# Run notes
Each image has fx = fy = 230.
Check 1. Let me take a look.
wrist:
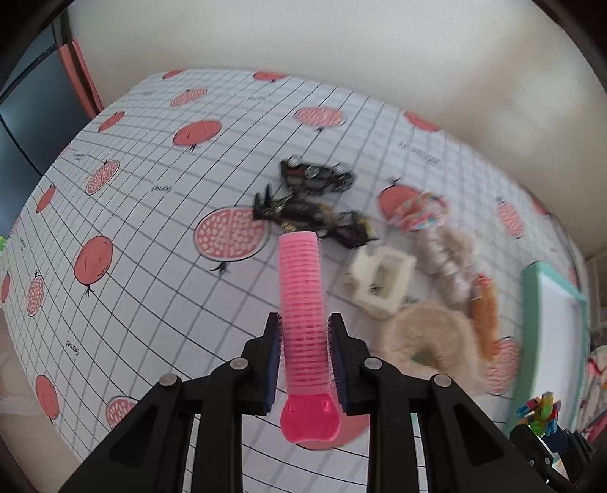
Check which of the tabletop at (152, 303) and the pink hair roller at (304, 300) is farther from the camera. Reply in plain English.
The tabletop, it's more distant.
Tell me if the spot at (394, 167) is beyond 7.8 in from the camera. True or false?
true
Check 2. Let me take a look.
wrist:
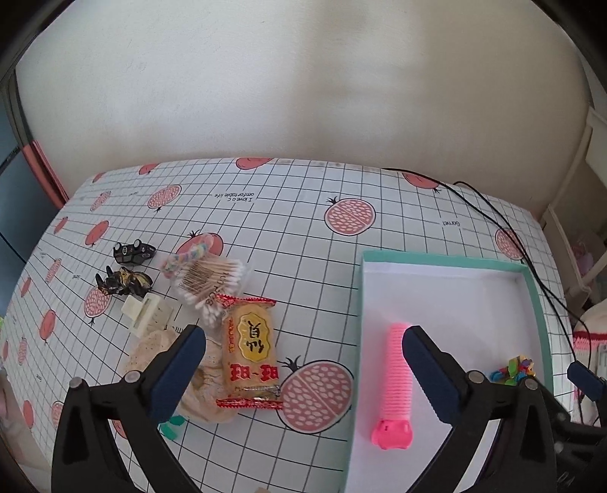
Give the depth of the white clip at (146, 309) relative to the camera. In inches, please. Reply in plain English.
Looks like 8 in.
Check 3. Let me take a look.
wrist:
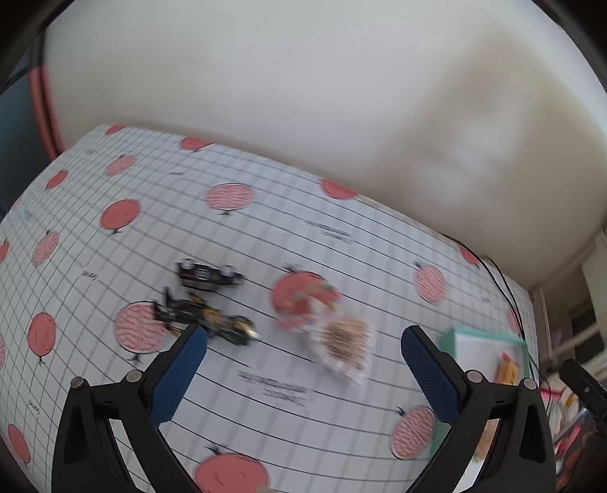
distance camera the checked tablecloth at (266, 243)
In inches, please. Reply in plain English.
It's 11 in away.
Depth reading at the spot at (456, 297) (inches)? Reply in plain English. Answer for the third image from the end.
About 7 in.
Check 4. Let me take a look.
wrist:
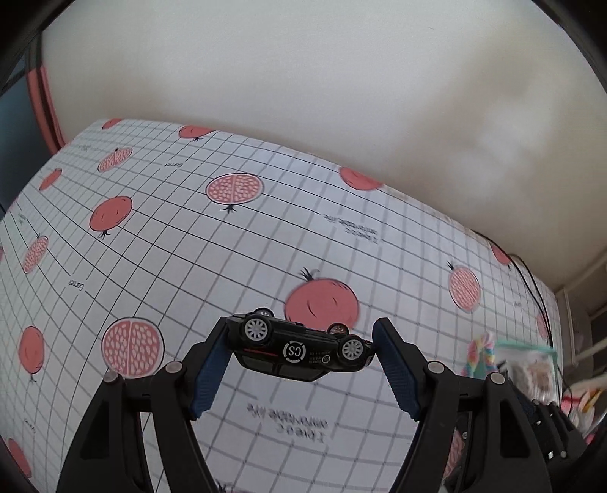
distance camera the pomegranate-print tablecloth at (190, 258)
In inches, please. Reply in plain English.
8 in from the camera.
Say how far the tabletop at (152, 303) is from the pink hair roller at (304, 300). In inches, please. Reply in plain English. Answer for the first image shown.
Close to 6 in.
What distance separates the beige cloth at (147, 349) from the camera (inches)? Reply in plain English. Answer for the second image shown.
7 in, roughly.
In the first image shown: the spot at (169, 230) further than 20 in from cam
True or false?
false
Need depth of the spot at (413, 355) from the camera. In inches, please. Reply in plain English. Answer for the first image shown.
Estimated at 6 in.
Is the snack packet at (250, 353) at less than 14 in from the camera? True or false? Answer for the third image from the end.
true
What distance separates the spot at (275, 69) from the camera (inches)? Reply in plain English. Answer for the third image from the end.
I'd say 12 in.
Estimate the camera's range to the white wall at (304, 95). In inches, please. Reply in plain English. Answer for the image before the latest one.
14 in from the camera.
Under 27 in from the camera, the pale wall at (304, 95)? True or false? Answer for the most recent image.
true
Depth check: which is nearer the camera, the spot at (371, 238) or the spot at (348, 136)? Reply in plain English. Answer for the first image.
Looks like the spot at (371, 238).
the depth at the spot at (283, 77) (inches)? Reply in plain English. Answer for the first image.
The depth is 13 in.
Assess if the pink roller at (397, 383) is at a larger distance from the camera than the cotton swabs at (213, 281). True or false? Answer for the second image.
false
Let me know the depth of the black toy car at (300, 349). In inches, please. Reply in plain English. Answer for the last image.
4 in.
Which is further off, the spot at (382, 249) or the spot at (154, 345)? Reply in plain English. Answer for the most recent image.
The farther one is the spot at (382, 249).
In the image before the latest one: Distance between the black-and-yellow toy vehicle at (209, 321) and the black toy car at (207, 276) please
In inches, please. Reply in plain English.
approx 2 in
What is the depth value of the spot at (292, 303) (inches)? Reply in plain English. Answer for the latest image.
8 in from the camera.
